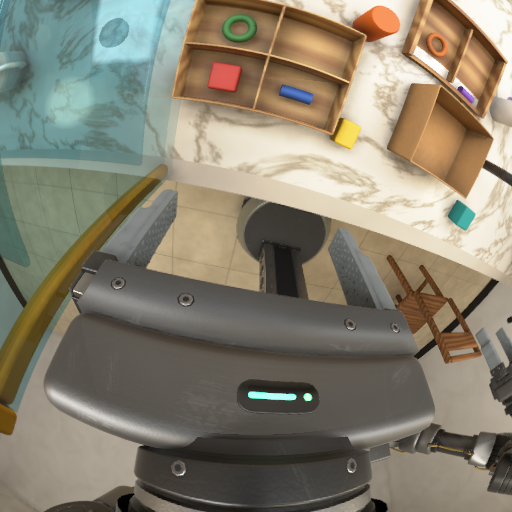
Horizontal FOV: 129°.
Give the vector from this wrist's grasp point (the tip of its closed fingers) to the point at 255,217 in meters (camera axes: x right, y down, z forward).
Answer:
(-0.004, -0.178, 1.030)

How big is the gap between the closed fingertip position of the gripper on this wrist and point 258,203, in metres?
1.025

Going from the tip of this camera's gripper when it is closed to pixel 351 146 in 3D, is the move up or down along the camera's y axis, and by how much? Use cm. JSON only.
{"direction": "up", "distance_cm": 13.6}

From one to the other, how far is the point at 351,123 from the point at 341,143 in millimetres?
34

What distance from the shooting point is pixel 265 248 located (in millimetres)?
1228

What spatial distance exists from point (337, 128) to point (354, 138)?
2.8 cm

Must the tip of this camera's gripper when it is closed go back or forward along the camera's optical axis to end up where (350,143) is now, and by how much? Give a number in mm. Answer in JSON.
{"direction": "forward", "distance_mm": 131}

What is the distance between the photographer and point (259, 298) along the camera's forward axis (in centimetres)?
6.6

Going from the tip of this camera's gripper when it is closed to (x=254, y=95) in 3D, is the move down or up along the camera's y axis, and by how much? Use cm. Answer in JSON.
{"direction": "up", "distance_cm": 20.3}

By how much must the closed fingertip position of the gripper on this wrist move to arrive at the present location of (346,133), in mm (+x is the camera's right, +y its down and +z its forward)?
(127, -150, 123)

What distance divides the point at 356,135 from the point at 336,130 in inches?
1.18

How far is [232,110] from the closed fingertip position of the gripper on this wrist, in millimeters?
232

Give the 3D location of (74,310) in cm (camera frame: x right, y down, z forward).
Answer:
(-242.2, 72.7, 230.1)

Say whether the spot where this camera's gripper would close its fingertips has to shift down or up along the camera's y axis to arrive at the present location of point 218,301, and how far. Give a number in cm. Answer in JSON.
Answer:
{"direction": "down", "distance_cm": 3.6}

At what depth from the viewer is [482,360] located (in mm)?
1669

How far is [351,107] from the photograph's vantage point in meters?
0.270

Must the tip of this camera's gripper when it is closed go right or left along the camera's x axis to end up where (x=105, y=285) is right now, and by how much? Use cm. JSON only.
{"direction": "left", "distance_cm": 4.4}

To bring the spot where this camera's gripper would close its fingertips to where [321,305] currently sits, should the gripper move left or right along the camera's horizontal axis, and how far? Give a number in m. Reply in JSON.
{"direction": "right", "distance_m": 0.020}

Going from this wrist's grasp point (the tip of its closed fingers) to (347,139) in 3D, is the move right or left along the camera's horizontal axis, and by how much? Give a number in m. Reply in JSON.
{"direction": "right", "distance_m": 0.130}

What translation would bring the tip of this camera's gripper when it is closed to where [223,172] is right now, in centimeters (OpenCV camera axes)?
(-5.4, -11.0, 19.4)
